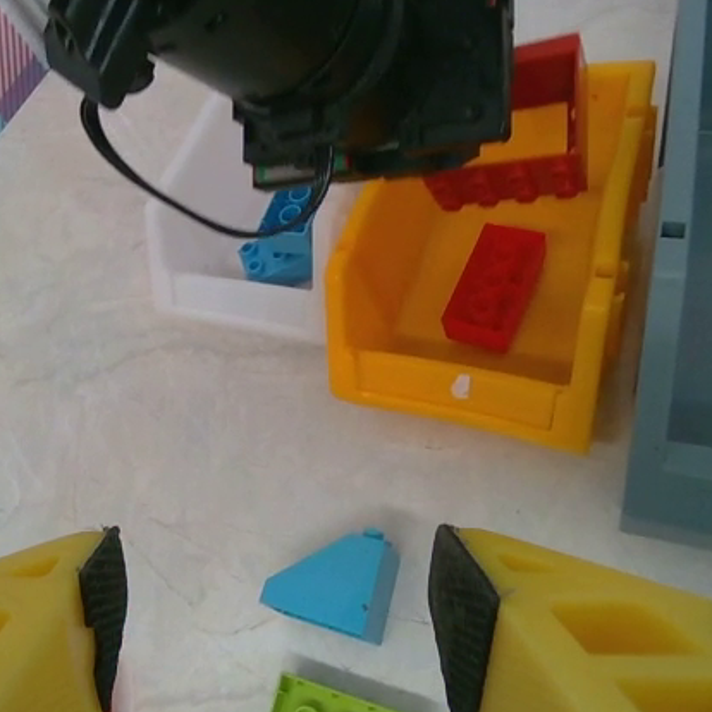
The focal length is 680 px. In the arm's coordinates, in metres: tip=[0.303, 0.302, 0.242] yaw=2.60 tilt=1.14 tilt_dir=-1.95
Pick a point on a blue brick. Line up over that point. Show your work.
Blue brick: pixel (339, 590)
Where the gripper would land: below the image
Gap right in the image ≈ -0.042 m
Gap up in the image ≈ 0.049 m
Image right, in the arm's axes = (cos(yaw), sin(yaw)) = (cos(2.60), sin(2.60)) = (-0.857, 0.516)
Image up, in the arm's axes = (-sin(yaw), cos(yaw)) = (-0.516, -0.857)
Move = gap right × image right + gap up × image up = -0.042 × (-0.857, 0.516) + 0.049 × (-0.516, -0.857) = (0.011, -0.064) m
Target = tip + move = (0.303, 0.302) + (0.011, -0.064) = (0.314, 0.238) m
Distance to move = √(0.011² + (-0.064)²) = 0.065 m
Already lined up (within 0.02 m)? 0.065 ≥ 0.02, so no
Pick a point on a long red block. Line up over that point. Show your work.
Long red block: pixel (492, 294)
Where the gripper would land: below the image
Gap right in the image ≈ 0.046 m
Gap up in the image ≈ 0.182 m
Image right, in the arm's axes = (cos(yaw), sin(yaw)) = (cos(2.60), sin(2.60)) = (-0.857, 0.516)
Image up, in the arm's axes = (-sin(yaw), cos(yaw)) = (-0.516, -0.857)
Move = gap right × image right + gap up × image up = 0.046 × (-0.857, 0.516) + 0.182 × (-0.516, -0.857) = (-0.133, -0.132) m
Target = tip + move = (0.303, 0.302) + (-0.133, -0.132) = (0.170, 0.170) m
Distance to move = √((-0.133)² + (-0.132)²) = 0.187 m
Already lined up (within 0.02 m)? 0.187 ≥ 0.02, so no
